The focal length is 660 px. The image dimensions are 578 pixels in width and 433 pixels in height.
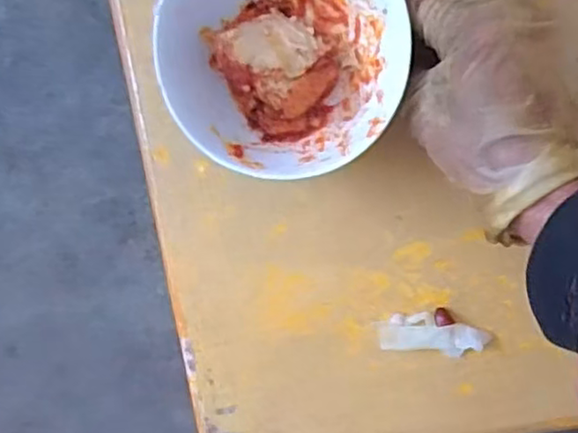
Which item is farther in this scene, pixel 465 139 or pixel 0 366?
pixel 0 366

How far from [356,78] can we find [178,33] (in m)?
0.085

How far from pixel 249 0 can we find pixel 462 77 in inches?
4.59

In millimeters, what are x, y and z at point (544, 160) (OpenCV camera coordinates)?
(104, -23, 261)

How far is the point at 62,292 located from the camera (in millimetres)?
874

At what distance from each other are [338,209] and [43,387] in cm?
66.6

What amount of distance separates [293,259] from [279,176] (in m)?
0.068

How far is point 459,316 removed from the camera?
345 millimetres

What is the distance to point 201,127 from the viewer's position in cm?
31.2

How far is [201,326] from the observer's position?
36.5 cm

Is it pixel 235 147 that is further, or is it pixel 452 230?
pixel 452 230

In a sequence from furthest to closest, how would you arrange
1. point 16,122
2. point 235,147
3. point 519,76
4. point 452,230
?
point 16,122
point 452,230
point 235,147
point 519,76

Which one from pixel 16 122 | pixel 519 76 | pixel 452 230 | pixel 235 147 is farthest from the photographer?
pixel 16 122

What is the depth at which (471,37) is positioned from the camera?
0.879 ft

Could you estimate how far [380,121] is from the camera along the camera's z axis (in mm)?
295

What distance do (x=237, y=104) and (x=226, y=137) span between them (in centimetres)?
2.5

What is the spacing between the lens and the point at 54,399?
2.894 feet

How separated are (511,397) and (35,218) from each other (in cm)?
67.9

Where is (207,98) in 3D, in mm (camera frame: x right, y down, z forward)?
(-37, -56, 325)

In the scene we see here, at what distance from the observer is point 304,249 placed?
35.6 centimetres

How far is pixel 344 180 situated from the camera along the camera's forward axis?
0.351m

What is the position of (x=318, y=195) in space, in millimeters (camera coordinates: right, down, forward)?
(17, -11, 354)

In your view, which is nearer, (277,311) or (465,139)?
(465,139)
